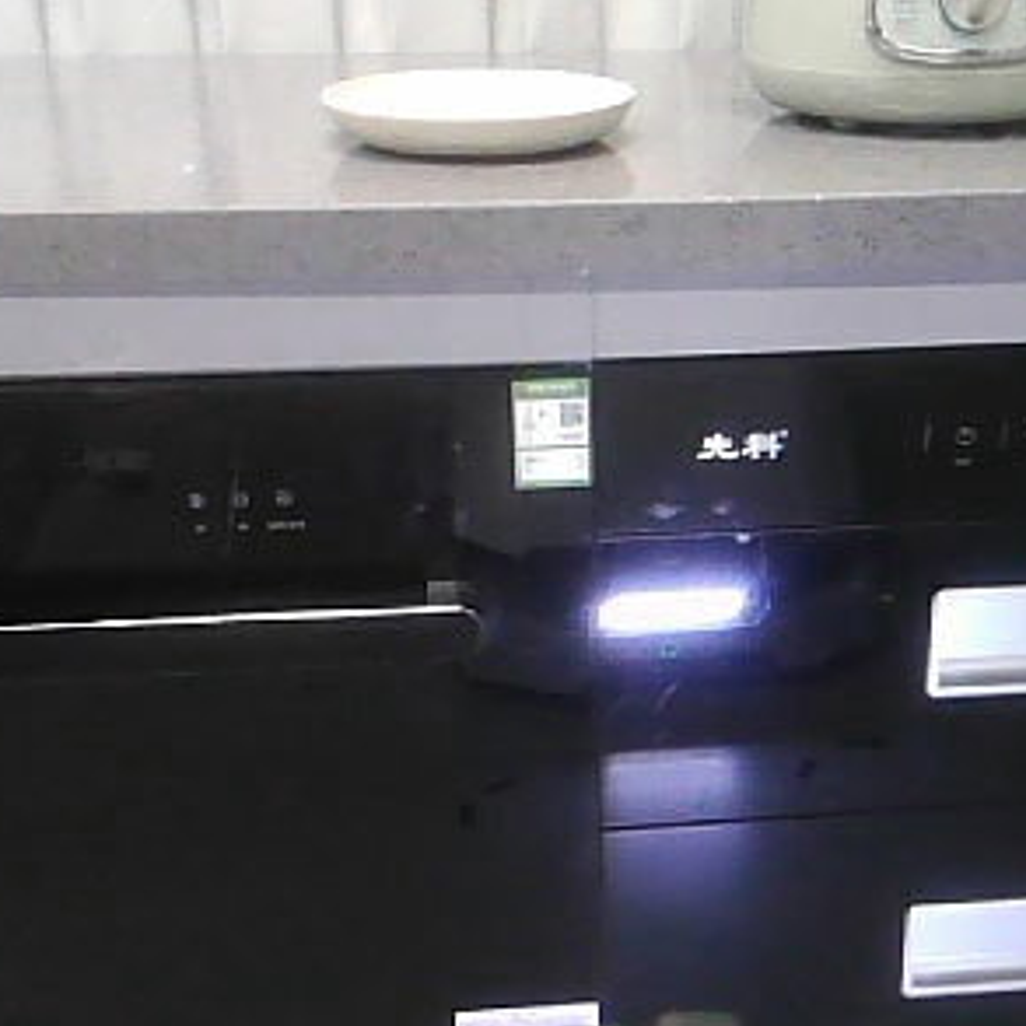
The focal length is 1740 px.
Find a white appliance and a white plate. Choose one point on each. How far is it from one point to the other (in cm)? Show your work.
White appliance: at (866, 26), depth ≈ 104.8 cm
White plate: at (548, 127), depth ≈ 100.7 cm
Gap in the image plane ≈ 20.2 cm
Depth gap = 104.8 - 100.7 = 4.1 cm
Straight-line distance = sqrt(gap in the image plane^2 + depth gap^2) = sqrt(20.2^2 + 4.1^2) = 20.6 cm
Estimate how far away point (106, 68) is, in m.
1.37
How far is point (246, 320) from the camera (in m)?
0.94
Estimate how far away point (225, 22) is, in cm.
145.6
